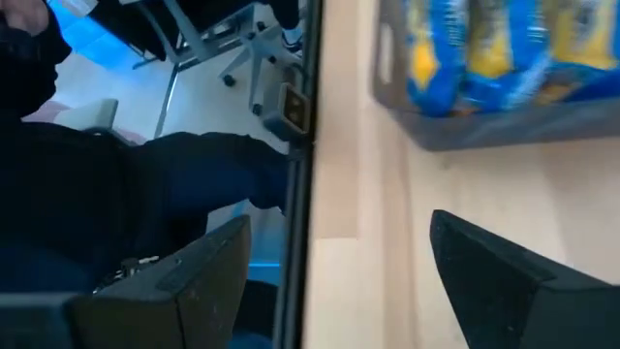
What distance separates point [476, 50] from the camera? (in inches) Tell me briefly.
The depth is 6.9 inches.

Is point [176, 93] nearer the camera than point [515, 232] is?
Nope

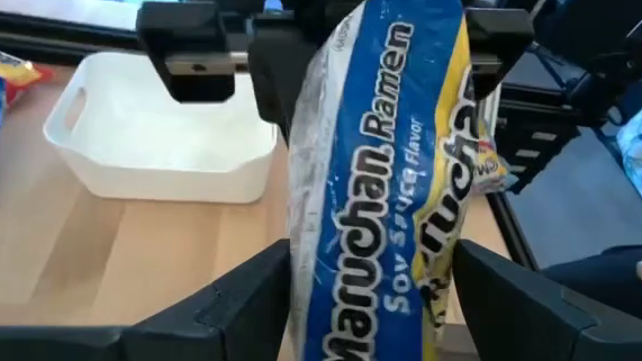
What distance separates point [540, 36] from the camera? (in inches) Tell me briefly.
The depth is 107.3 inches.

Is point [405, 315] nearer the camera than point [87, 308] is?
Yep

